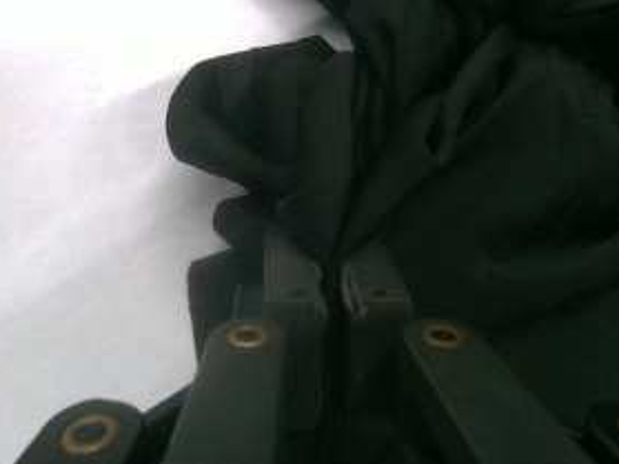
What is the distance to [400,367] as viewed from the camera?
0.07 metres

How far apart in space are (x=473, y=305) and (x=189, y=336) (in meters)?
0.07

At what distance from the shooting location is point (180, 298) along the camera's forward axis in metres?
0.12

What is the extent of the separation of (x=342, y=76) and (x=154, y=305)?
0.07 meters

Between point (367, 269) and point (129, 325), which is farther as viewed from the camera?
point (129, 325)

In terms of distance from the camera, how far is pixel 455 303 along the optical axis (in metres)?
0.13

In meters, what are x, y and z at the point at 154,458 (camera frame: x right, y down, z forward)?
(-0.020, 0.029, 0.060)

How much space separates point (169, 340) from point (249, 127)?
55 mm

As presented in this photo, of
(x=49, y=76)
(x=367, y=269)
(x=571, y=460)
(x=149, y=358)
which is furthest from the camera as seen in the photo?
(x=49, y=76)

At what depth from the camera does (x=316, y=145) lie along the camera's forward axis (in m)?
0.10

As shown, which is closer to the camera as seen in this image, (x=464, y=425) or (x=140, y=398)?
(x=464, y=425)

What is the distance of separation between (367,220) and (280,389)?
0.183 feet

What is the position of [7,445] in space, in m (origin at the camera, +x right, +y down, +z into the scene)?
(-0.063, 0.045, 0.095)

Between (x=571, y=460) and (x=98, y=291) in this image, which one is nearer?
(x=571, y=460)

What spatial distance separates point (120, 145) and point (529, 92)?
12.0 cm

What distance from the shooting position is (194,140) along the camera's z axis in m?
0.10

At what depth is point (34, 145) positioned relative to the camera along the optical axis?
124 mm

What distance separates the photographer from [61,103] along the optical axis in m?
0.13

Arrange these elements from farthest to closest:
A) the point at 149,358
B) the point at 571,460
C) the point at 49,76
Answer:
1. the point at 49,76
2. the point at 149,358
3. the point at 571,460

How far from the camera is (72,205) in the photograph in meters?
0.12

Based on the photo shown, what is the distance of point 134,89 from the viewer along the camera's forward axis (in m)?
0.14

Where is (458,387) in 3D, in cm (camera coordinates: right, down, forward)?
(1.9, 2.0, 6.3)

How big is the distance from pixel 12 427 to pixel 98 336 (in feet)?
0.08
